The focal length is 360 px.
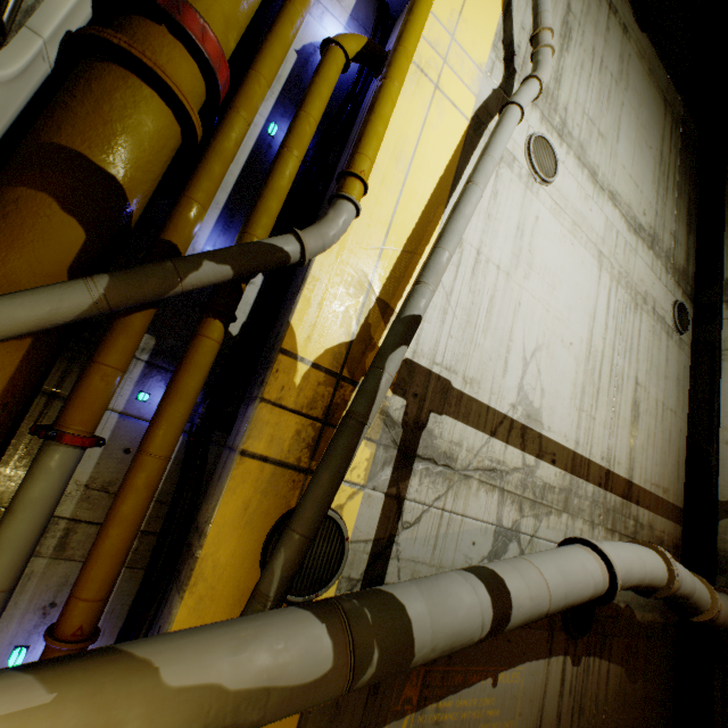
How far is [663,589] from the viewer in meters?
4.34

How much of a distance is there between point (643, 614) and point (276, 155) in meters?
9.19

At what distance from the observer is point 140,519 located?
8.80 ft

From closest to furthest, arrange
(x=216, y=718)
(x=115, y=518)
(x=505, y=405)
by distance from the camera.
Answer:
1. (x=216, y=718)
2. (x=115, y=518)
3. (x=505, y=405)

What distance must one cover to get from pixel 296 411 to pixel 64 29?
3173 mm

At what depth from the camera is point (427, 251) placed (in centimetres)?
437

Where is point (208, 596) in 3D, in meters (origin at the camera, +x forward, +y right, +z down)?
(2.82, -1.20, 1.80)

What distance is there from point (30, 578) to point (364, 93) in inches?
229

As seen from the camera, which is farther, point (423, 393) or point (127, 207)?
point (423, 393)

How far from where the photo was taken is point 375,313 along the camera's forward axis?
3.89 m

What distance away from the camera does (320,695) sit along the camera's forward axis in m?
2.00

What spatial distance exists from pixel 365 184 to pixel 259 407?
2.29 metres

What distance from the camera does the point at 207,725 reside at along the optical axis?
168 cm

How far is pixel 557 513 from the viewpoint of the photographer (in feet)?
17.6

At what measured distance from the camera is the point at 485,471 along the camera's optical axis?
4.59 m

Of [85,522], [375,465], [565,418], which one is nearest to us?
[85,522]

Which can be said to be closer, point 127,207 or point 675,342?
point 127,207

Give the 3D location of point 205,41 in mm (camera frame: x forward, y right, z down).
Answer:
(2855, -1245, -2530)

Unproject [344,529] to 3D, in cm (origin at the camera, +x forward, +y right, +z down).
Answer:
(339, -19, 154)

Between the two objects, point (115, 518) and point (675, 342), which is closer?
point (115, 518)

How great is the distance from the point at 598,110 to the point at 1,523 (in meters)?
10.4

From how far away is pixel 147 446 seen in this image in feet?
8.98

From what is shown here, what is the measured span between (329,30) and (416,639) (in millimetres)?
6239
